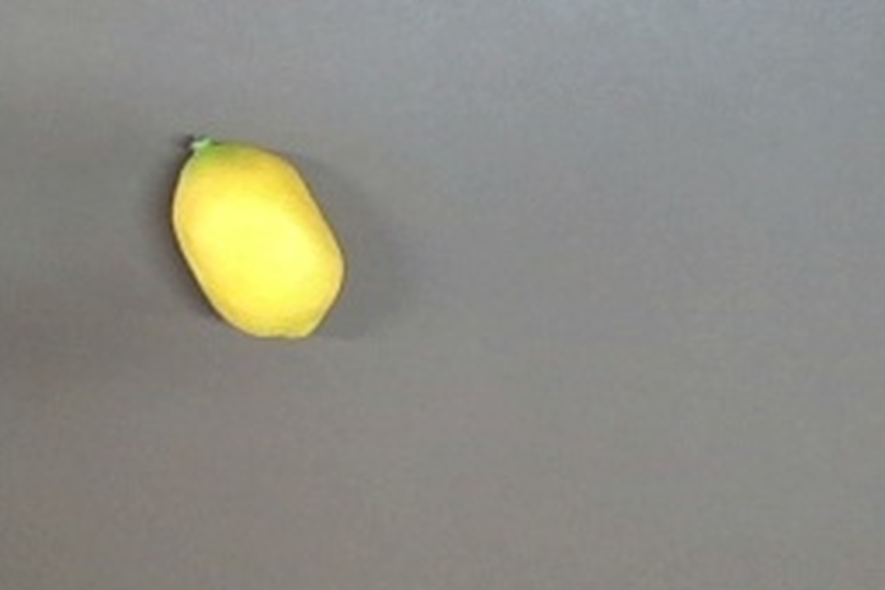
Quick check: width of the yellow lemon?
Around 55 mm across.
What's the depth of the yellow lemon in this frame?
Roughly 535 mm.
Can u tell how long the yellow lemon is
Around 91 mm long.
